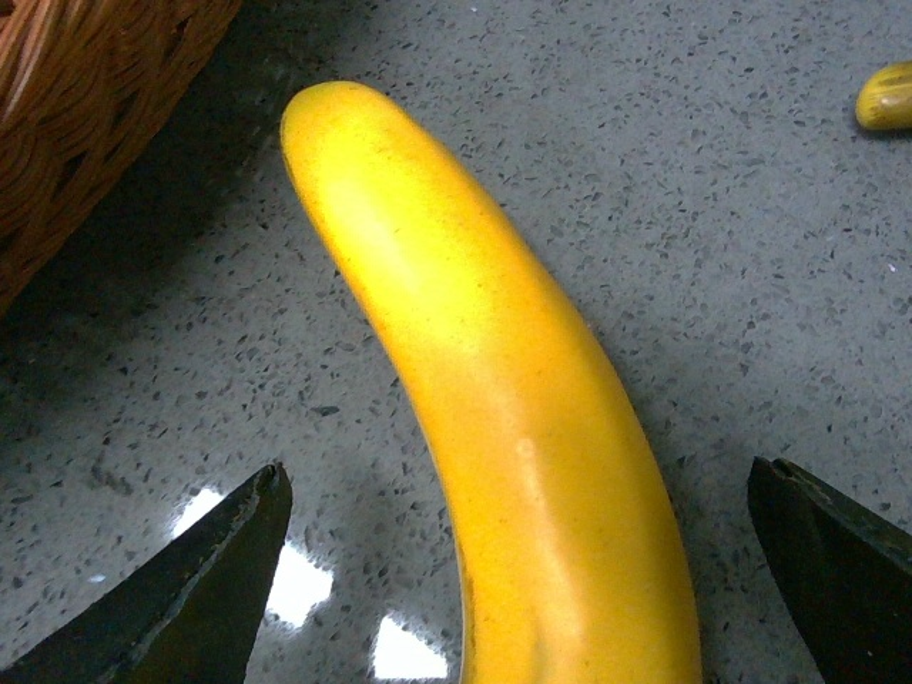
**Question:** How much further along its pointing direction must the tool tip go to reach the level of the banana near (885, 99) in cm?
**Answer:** About 8.2 centimeters.

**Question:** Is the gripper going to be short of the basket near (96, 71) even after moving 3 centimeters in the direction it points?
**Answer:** Yes.

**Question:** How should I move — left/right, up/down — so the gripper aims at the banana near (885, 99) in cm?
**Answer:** Right 10.2 centimeters, up 5.3 centimeters.

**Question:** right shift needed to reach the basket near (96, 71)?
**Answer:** No.

